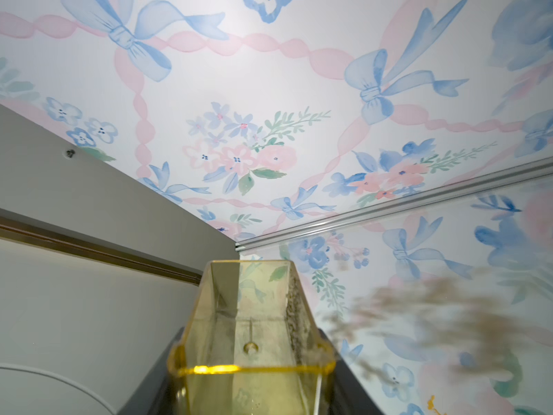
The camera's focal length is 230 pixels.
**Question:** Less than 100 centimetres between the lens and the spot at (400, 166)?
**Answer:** yes

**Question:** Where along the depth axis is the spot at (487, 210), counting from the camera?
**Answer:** It's 64.2 centimetres away.

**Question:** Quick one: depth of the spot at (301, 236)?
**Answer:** That's 85.2 centimetres.

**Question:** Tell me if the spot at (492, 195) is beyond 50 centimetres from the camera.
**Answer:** yes

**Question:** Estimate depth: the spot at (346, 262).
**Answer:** 75.1 centimetres from the camera.

